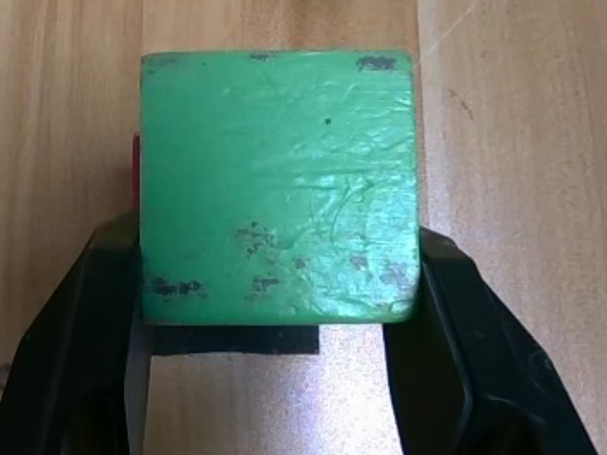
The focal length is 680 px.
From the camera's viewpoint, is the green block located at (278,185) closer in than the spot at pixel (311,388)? Yes.
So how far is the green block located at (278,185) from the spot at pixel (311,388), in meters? It's about 0.104 m.
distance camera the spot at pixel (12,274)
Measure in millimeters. 174 mm, roughly.
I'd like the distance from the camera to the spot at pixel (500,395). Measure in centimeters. It's 7.8 cm away.
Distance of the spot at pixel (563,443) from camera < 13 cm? Yes.
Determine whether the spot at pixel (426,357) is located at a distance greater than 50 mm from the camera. Yes.
